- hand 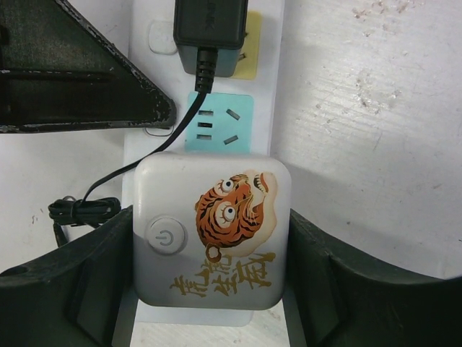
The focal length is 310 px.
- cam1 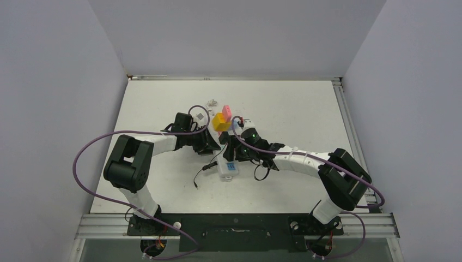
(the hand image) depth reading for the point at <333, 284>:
7.7 centimetres.
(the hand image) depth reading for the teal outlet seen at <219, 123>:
16.6 centimetres.
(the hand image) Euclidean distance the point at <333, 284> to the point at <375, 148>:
11.7 centimetres.
